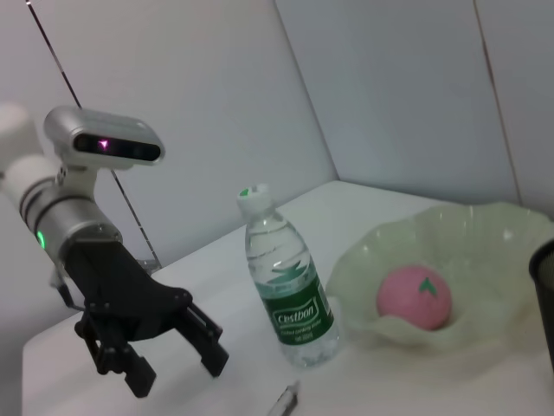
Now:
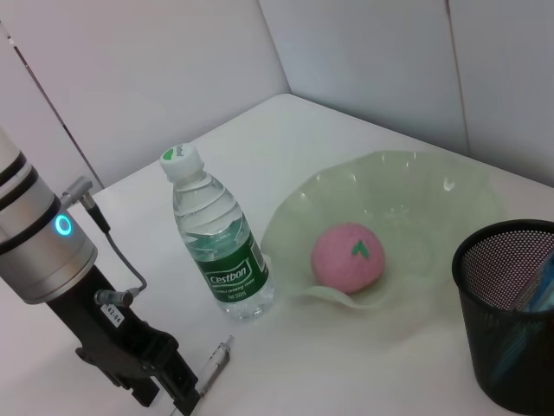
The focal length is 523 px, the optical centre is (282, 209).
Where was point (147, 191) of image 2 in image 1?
[205, 266]
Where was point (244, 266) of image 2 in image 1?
[311, 305]
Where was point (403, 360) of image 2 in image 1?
[482, 391]
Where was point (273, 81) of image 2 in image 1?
[322, 170]
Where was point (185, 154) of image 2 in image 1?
[260, 190]
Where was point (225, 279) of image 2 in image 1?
[293, 318]
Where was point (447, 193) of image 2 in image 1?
[507, 241]
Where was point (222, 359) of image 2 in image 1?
[290, 401]
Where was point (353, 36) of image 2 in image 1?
[400, 118]
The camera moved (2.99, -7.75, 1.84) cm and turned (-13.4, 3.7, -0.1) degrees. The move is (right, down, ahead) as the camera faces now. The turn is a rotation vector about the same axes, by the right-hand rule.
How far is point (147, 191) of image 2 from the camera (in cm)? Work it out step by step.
In image 1: (205, 266)
Lens distortion: small
Without the rotation = (205, 266) rotated by (13.4, -3.7, 0.1) degrees = (170, 143)
Disparity in y = 143 - 191 = -48 px
Pixels from centre = 143 - 209 = -66 px
Depth = (focal length * move down - pixels from centre * move ahead) / disparity = (523 * (-7.75) - (-66) * 1.84) / (-48) = (-4053.25 - (-121.44)) / (-48) = -3931.81 / (-48) = 81.9 cm
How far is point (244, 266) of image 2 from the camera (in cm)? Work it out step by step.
In image 1: (311, 305)
Lens distortion: small
Without the rotation = (311, 305) rotated by (13.4, -3.7, 0.1) degrees = (277, 182)
Disparity in y = 182 - 266 = -84 px
Pixels from centre = 182 - 209 = -27 px
Depth = (focal length * move down - pixels from centre * move ahead) / disparity = (523 * (-7.75) - (-27) * 1.84) / (-84) = (-4053.25 - (-49.68)) / (-84) = -4003.57 / (-84) = 47.7 cm
